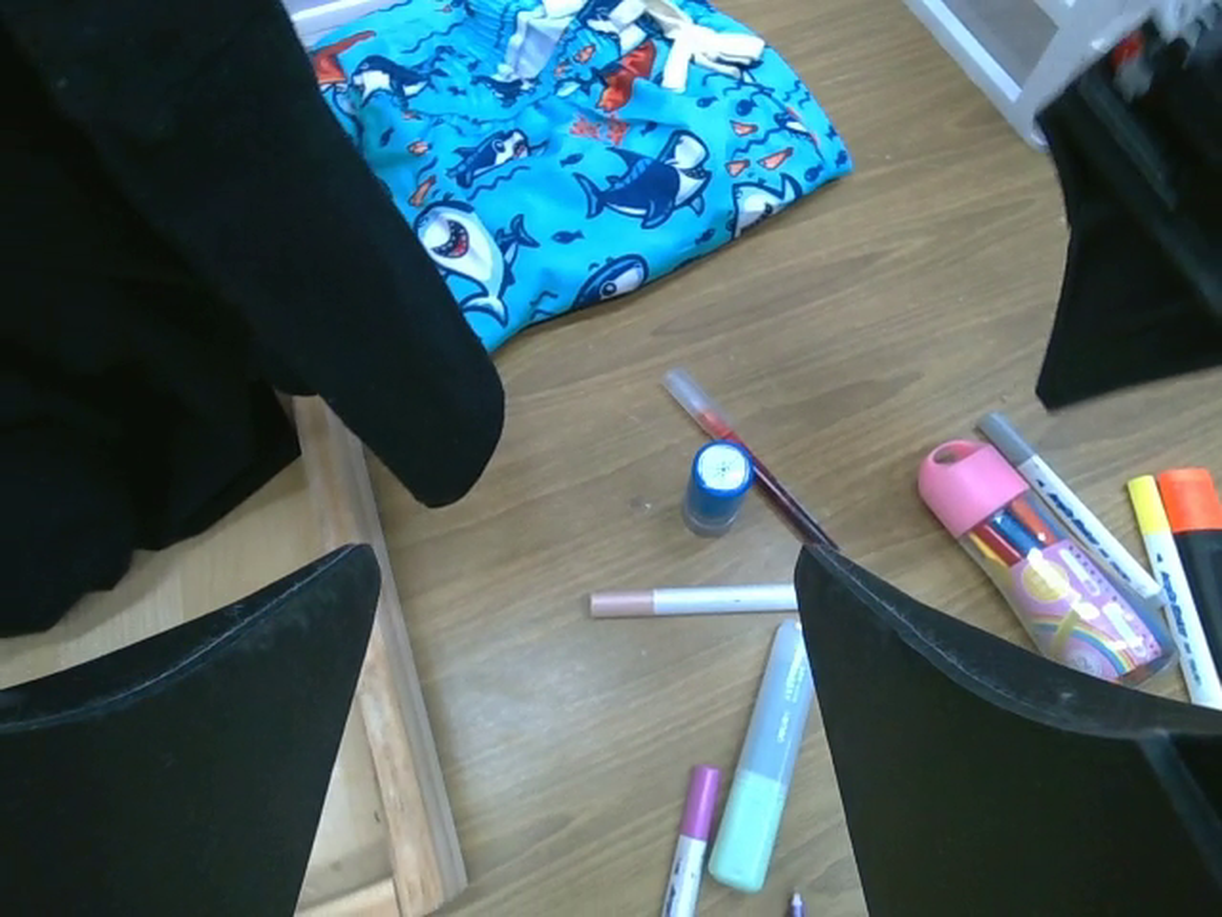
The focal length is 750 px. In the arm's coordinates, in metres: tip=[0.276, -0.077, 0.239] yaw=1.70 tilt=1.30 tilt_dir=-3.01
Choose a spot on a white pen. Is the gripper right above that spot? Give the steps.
White pen: at (690, 600)
Spot straight below the gripper: (602, 704)
Error right in the image ≈ 0.043 m
Error up in the image ≈ 0.048 m
Image right, in the arm's axes = (cos(yaw), sin(yaw)) = (cos(1.70), sin(1.70)) = (-0.129, 0.992)
Image up, in the arm's axes = (-sin(yaw), cos(yaw)) = (-0.992, -0.129)
Move = error right × image right + error up × image up = 0.043 × (-0.129, 0.992) + 0.048 × (-0.992, -0.129) = (-0.053, 0.036) m
Target = tip + move = (0.276, -0.077) + (-0.053, 0.036) = (0.223, -0.041) m
Length of the move = √((-0.053)² + 0.036²) = 0.064 m
Lined up (within 0.02 m)? 0.064 ≥ 0.02, so no
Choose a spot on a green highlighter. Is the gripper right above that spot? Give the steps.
Green highlighter: at (749, 830)
Spot straight below the gripper: (602, 704)
Error right in the image ≈ 0.063 m
Error up in the image ≈ -0.054 m
Image right, in the arm's axes = (cos(yaw), sin(yaw)) = (cos(1.70), sin(1.70)) = (-0.129, 0.992)
Image up, in the arm's axes = (-sin(yaw), cos(yaw)) = (-0.992, -0.129)
Move = error right × image right + error up × image up = 0.063 × (-0.129, 0.992) + (-0.054) × (-0.992, -0.129) = (0.045, 0.069) m
Target = tip + move = (0.276, -0.077) + (0.045, 0.069) = (0.321, -0.008) m
Length of the move = √(0.045² + 0.069²) = 0.082 m
Lined up (within 0.02 m)? 0.082 ≥ 0.02, so no
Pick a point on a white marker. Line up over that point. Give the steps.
White marker: at (999, 430)
Spot straight below the gripper: (602, 704)
Error right in the image ≈ 0.212 m
Error up in the image ≈ 0.138 m
Image right, in the arm's axes = (cos(yaw), sin(yaw)) = (cos(1.70), sin(1.70)) = (-0.129, 0.992)
Image up, in the arm's axes = (-sin(yaw), cos(yaw)) = (-0.992, -0.129)
Move = error right × image right + error up × image up = 0.212 × (-0.129, 0.992) + 0.138 × (-0.992, -0.129) = (-0.164, 0.193) m
Target = tip + move = (0.276, -0.077) + (-0.164, 0.193) = (0.112, 0.116) m
Length of the move = √((-0.164)² + 0.193²) = 0.253 m
Lined up to begin with (within 0.02 m)? 0.253 ≥ 0.02, so no
